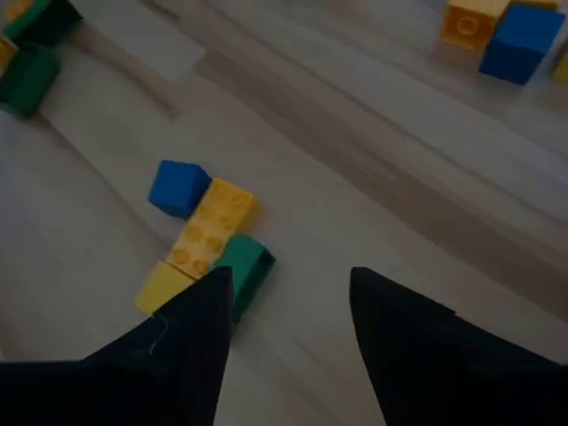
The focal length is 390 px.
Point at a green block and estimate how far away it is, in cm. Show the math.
Position in the image: (32, 71)
Opposite edges: (7, 112), (45, 48)
Size in pixels = √((45 - 7)² + (112 - 48)²) = 74 px
Real size ≈ 6.6 cm
Distance from the camera = focal length × real size / size in pixels = 390 × 6.6 / 74 = 34.8 cm
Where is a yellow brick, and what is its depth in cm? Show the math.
Position in the image: (226, 212)
Opposite edges: (188, 275), (239, 189)
Size in pixels = √((239 - 188)² + (275 - 189)²) = 100 px
Real size ≈ 6.2 cm
Distance from the camera = focal length × real size / size in pixels = 390 × 6.2 / 100 = 24.2 cm
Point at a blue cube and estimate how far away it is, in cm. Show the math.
Position in the image: (529, 28)
Opposite edges: (497, 31), (545, 55)
Size in pixels = √((545 - 497)² + (55 - 31)²) = 54 px
Real size ≈ 3.0 cm
Distance from the camera = focal length × real size / size in pixels = 390 × 3.0 / 54 = 21.7 cm
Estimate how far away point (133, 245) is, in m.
0.276
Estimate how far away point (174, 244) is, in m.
0.268
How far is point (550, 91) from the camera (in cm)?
23.7
